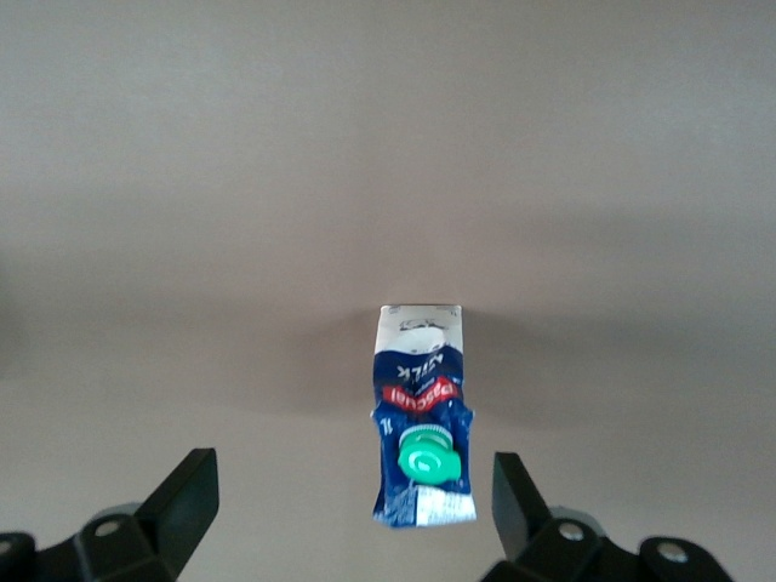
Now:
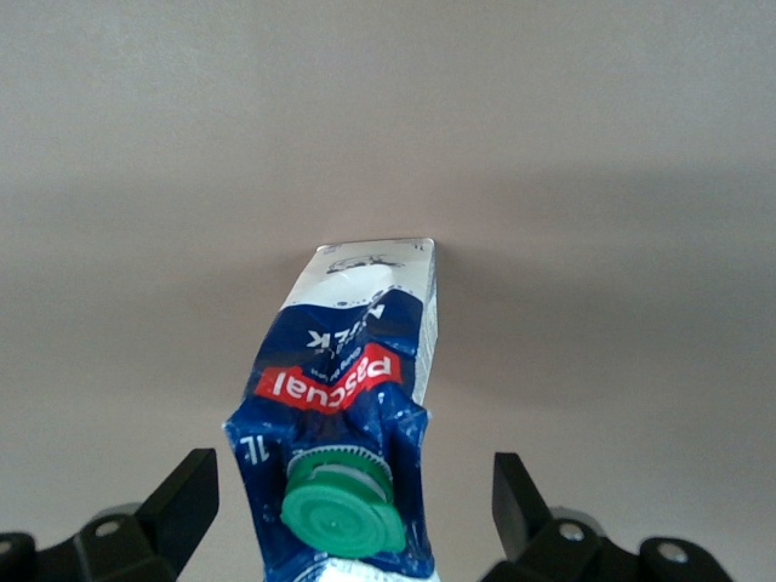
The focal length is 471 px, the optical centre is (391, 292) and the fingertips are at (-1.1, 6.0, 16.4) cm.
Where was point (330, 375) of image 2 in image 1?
[415, 392]
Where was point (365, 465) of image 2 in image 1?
[442, 436]
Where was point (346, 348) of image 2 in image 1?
[423, 378]
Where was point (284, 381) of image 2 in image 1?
[395, 393]
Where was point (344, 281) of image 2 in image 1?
[413, 337]
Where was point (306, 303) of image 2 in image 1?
[392, 350]
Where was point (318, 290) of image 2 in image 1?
[398, 342]
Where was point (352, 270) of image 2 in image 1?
[417, 330]
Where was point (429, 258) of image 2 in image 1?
[460, 321]
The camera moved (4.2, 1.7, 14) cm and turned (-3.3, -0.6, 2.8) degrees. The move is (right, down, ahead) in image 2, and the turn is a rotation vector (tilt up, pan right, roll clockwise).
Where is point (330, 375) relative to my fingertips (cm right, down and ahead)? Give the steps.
Match in image 1: (415, 392)
Lens distortion: small
With the camera's turn undone = (415, 392) rotated by (3.3, 0.6, -2.8) degrees = (424, 363)
Disparity in x = 424 - 330 = 94 px
Pixels from centre = 424 - 391 = 33 px
Depth = (focal length * move right - pixels from centre * move ahead) / disparity = (471 * 4.2 - 33 * 14) / 94 = (1978.2 - 462) / 94 = 1516.2 / 94 = 16.1 cm
Right of the camera = (x - centre x) * depth / focal length = (330 - 391) * 16.1 / 471 = -2.1 cm
Down from the camera = (y - centre y) * depth / focal length = (375 - 292) * 16.1 / 471 = 2.8 cm
Offset = (right, down, depth) - fingertips = (-2.1, 2.8, 16.1) - (-1.1, 6.0, 16.4) = (-1.0, -3.2, -0.3) cm
Is that point where the fingertips would close? no
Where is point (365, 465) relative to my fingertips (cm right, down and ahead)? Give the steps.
Match in image 1: (442, 436)
Lens distortion: small
With the camera's turn undone = (442, 436) rotated by (3.3, 0.6, -2.8) degrees = (452, 404)
Disparity in x = 452 - 365 = 87 px
Pixels from centre = 452 - 391 = 61 px
Depth = (focal length * move right - pixels from centre * move ahead) / disparity = (471 * 4.2 - 61 * 14) / 87 = (1978.2 - 854) / 87 = 1124.2 / 87 = 12.9 cm
Right of the camera = (x - centre x) * depth / focal length = (365 - 391) * 12.9 / 471 = -0.7 cm
Down from the camera = (y - centre y) * depth / focal length = (465 - 292) * 12.9 / 471 = 4.7 cm
Offset = (right, down, depth) - fingertips = (-0.7, 4.7, 12.9) - (-1.1, 6.0, 16.4) = (0.4, -1.3, -3.5) cm
Is that point where the fingertips would close? maybe
